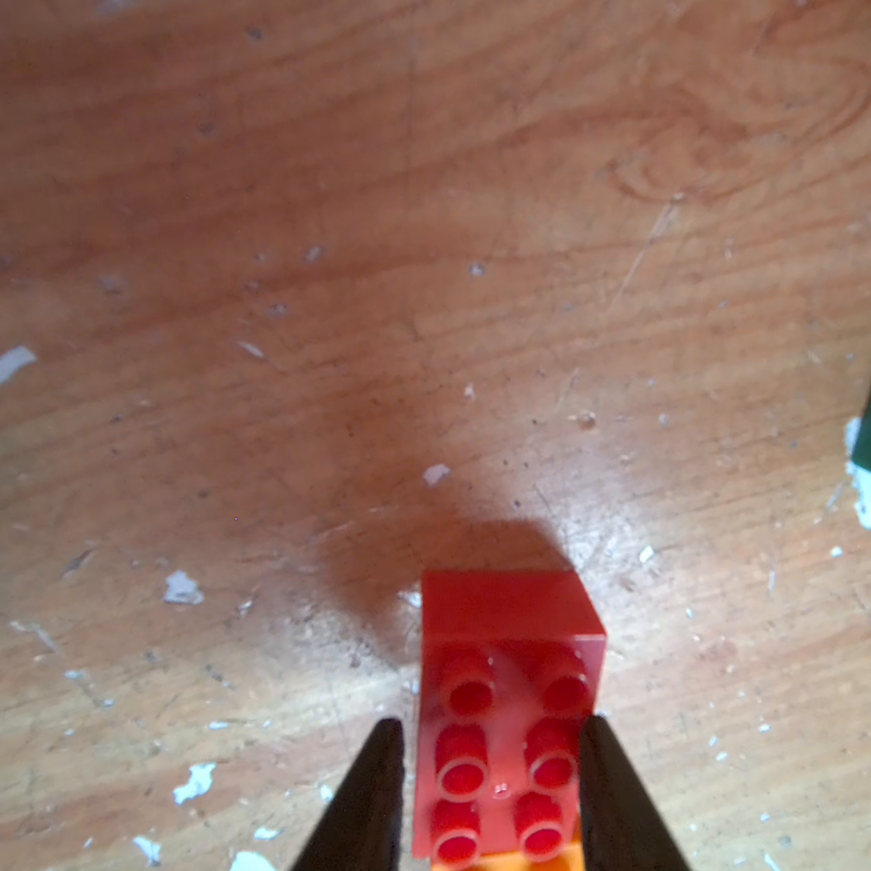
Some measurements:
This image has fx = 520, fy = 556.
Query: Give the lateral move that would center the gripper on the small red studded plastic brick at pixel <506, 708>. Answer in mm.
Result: 3 mm to the right
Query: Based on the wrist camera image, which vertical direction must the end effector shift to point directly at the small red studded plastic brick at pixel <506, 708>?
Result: up
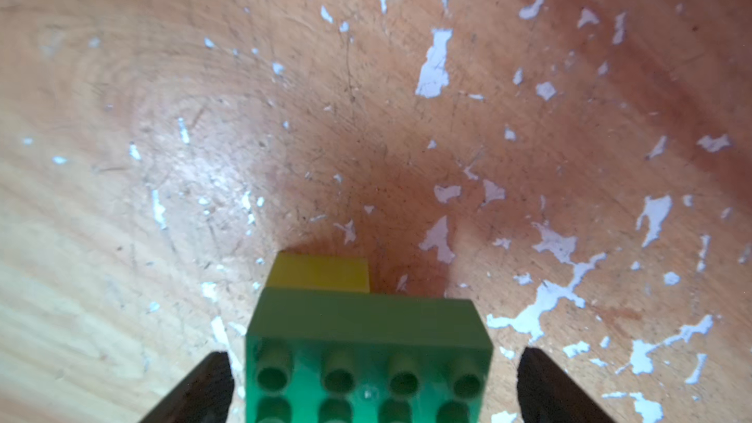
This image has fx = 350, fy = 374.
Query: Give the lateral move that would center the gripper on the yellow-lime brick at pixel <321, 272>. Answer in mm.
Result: 19 mm to the left
